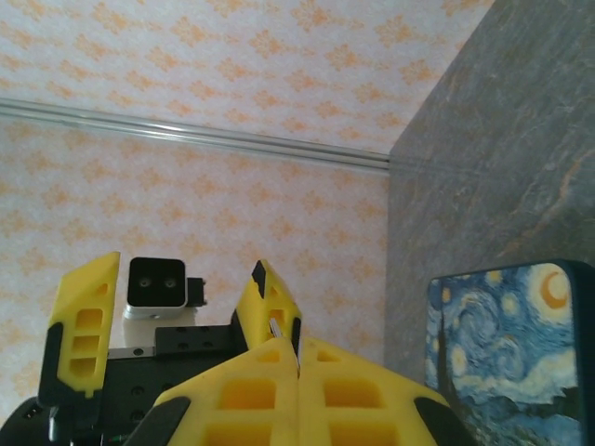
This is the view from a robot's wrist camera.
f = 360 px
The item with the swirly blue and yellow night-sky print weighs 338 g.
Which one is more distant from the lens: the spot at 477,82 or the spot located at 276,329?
the spot at 477,82
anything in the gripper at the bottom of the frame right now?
No, the yellow fingers at the bottom have nothing visible between them.
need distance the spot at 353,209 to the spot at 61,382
719 mm
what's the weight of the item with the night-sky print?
It weighs 338 g.
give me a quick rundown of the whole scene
Yellow and black gripper fingers fill the bottom of the frame, with another yellow-fingered gripper and a small camera-like module at left. Behind them is a pale surface with an orange floral pattern, crossed by a shiny metallic strip. On the right there's a grey marbled surface and a dark-edged item with a Starry Night style swirl print.
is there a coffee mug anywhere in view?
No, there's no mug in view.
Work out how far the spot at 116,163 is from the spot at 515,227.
783 mm
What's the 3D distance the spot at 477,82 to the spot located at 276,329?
422 mm
